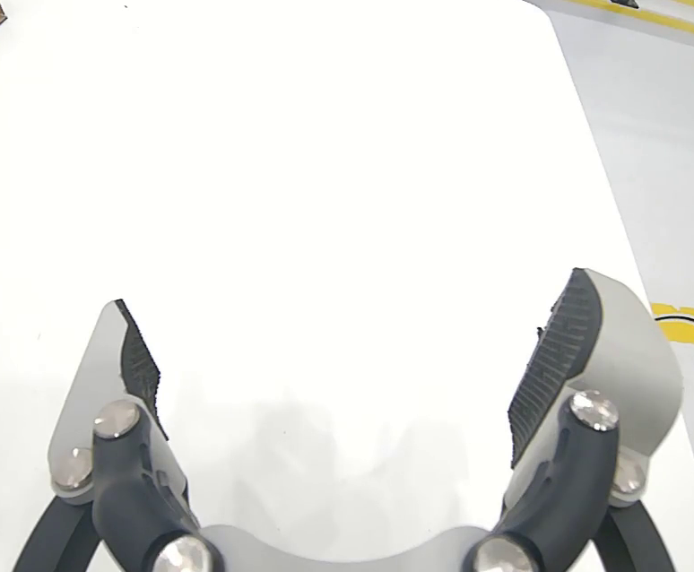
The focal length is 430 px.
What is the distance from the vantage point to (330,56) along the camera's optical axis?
13.43 inches

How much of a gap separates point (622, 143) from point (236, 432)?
1621 millimetres

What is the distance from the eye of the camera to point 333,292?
0.796ft

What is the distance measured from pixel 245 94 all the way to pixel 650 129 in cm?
167.8

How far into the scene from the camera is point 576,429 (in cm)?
7.6

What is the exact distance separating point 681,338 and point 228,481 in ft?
3.871

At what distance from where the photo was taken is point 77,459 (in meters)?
0.084

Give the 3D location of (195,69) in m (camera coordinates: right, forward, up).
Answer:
(-0.116, 0.314, 0.158)

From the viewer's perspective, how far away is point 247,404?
21.0 cm

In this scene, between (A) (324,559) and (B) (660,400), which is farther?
(A) (324,559)

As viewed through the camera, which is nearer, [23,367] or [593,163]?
[23,367]

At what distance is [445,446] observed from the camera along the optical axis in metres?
0.212

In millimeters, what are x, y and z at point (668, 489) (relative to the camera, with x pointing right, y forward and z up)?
(162, 215, -105)

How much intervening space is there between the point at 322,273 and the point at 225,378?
0.074 meters

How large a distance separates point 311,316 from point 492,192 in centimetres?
15.4

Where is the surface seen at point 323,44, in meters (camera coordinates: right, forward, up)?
(-0.023, 0.348, 0.198)

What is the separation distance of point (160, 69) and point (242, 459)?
0.275 metres

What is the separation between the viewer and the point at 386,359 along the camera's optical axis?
0.229 meters

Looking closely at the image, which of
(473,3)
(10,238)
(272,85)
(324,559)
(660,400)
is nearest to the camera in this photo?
(660,400)

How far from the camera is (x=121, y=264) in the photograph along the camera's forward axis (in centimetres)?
23.6

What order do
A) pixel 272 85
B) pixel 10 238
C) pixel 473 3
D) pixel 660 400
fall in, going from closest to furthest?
pixel 660 400 < pixel 10 238 < pixel 272 85 < pixel 473 3

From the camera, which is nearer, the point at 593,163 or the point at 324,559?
the point at 324,559

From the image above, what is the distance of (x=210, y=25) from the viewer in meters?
0.341
